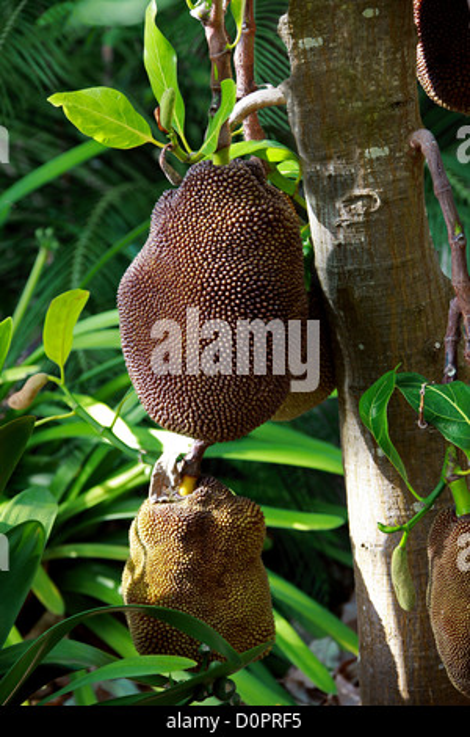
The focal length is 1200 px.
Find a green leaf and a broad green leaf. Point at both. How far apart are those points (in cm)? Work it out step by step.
Green leaf: at (127, 671), depth ~ 158.4 cm
Broad green leaf: at (193, 682), depth ~ 151.0 cm
Gap across the image ~ 9.0 cm
Depth gap = 158.4 - 151.0 = 7.4 cm
Distance = sqrt(gap across the image**2 + depth gap**2) = sqrt(9.0**2 + 7.4**2) = 11.7 cm
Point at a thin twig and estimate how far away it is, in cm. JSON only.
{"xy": [256, 104], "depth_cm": 147.9}
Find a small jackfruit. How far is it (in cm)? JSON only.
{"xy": [212, 292], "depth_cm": 140.9}
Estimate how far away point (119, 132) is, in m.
1.467
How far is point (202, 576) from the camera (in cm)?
156.3
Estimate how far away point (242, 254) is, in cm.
140.8
